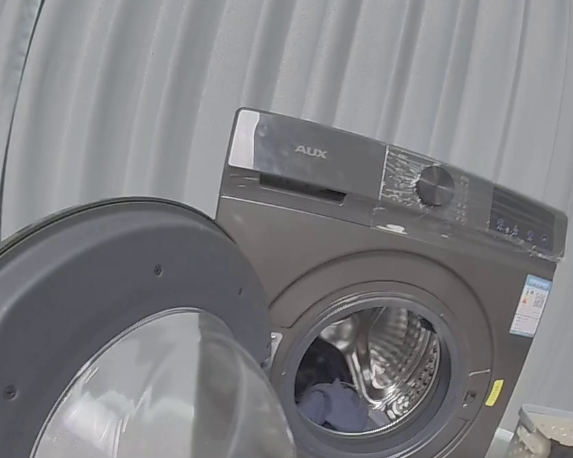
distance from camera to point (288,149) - 49.6 cm
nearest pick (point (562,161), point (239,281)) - point (239,281)
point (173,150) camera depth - 102.8 cm
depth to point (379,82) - 106.8 cm
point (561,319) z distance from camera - 121.7 cm
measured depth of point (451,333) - 54.0 cm
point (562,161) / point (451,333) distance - 107.8 cm
